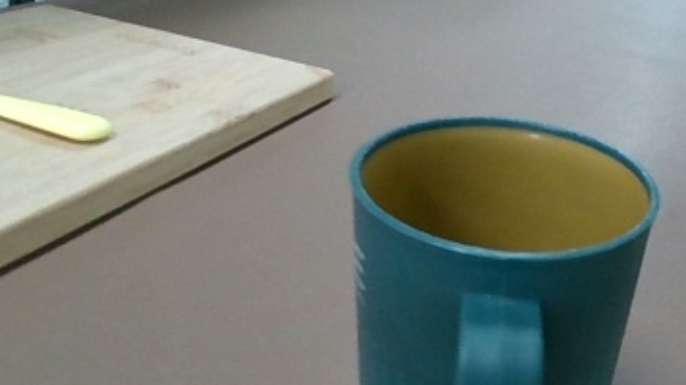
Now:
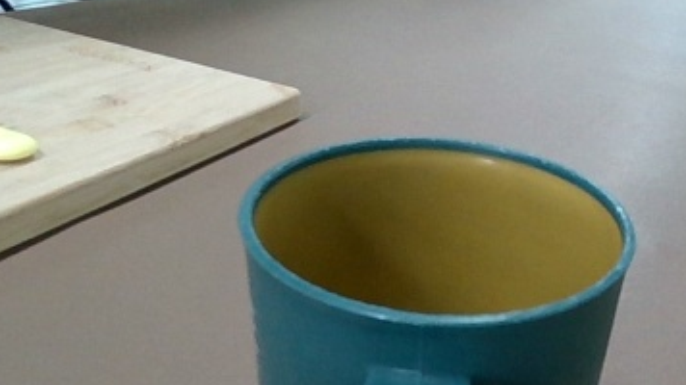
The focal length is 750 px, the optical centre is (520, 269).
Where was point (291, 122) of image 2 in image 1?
[325, 101]
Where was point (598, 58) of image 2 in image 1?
[604, 36]
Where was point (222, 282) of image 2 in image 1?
[286, 245]
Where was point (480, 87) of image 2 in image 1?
[496, 66]
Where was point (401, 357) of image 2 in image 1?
[488, 285]
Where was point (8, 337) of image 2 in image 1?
[112, 293]
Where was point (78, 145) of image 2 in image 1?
[144, 125]
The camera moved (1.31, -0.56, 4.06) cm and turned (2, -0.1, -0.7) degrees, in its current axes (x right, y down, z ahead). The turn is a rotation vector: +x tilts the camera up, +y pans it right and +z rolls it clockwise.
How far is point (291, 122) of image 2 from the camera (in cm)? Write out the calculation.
Same point in image 1: (325, 101)
Lens distortion: small
Without the rotation = (325, 101) rotated by (-2, 0.1, 0.7) degrees = (330, 126)
Shift in x = 330 - 291 = 39 px
Pixels from centre = 330 - 520 = -190 px
Depth = (focal length * move right - pixels from centre * move ahead) / shift = (750 * 1.31 - (-190) * 4.06) / 39 = (982.5 - (-771.4)) / 39 = 1753.9 / 39 = 45.0 cm
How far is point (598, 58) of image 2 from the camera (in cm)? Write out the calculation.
Same point in image 1: (604, 36)
Lens distortion: small
Without the rotation = (604, 36) rotated by (-2, 0.1, 0.7) degrees = (607, 65)
Shift in x = 607 - 598 = 9 px, too small to triangulate
Depth ≈ 66.5 cm
